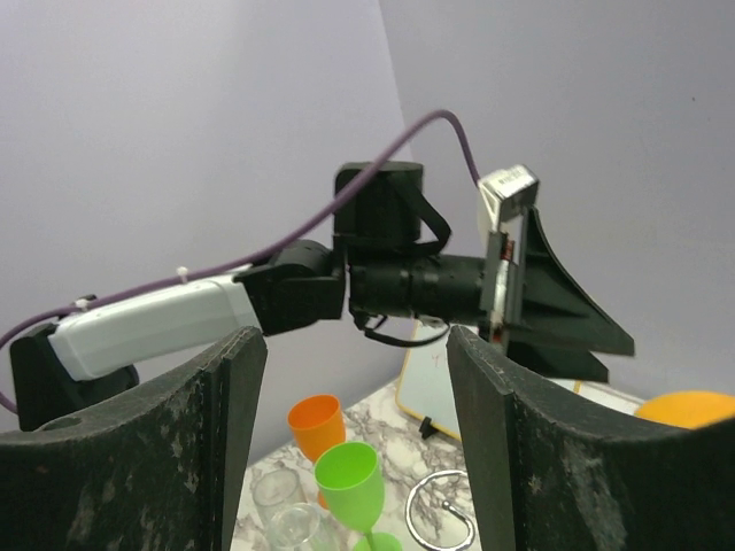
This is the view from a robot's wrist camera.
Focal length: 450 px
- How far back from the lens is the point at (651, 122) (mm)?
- Its depth is about 596 mm.
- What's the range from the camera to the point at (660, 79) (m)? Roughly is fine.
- Looks like 0.57 m.
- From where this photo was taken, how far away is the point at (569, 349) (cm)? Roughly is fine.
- About 29 cm from the camera.
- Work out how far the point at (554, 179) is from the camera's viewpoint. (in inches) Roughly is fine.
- That's 29 in.
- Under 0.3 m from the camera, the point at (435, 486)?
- Nope
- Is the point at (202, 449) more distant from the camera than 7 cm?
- Yep
